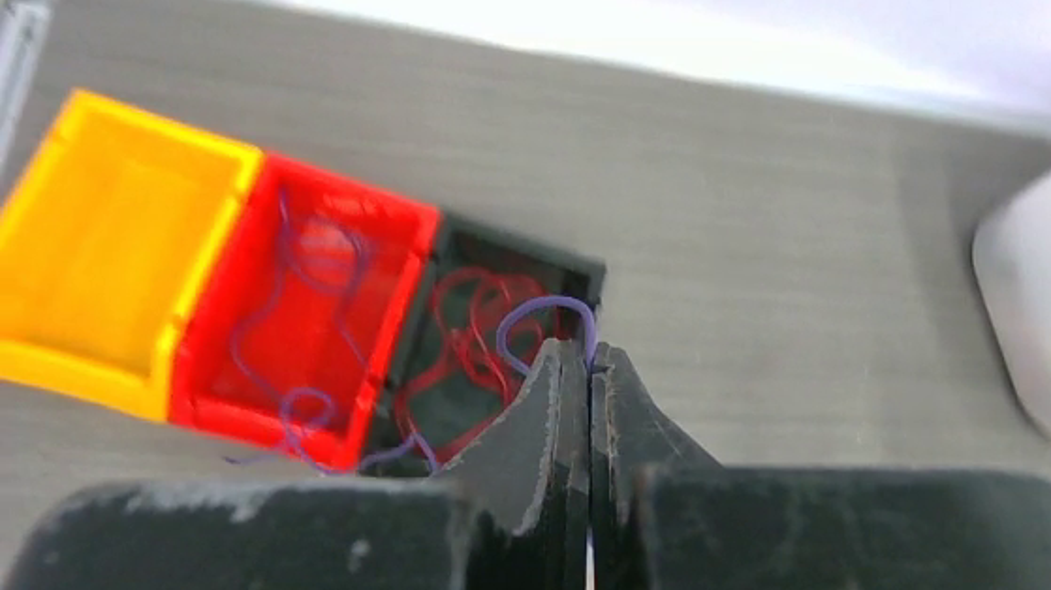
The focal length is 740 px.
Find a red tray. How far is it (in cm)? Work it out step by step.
Pixel: (277, 327)
Endpoints: (255, 442), (346, 179)
Apparent size = sqrt((346 - 255)^2 + (442 - 179)^2) = 278 px
Real size ≈ 17.8 cm
Distance = focal length * real size / apparent size = 740 * 17.8 / 278 = 47.4 cm
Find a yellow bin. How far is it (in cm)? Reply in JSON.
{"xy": [123, 209], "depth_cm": 52.1}
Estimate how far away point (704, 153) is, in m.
0.663
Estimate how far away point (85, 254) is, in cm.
50.5
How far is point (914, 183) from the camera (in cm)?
71.3
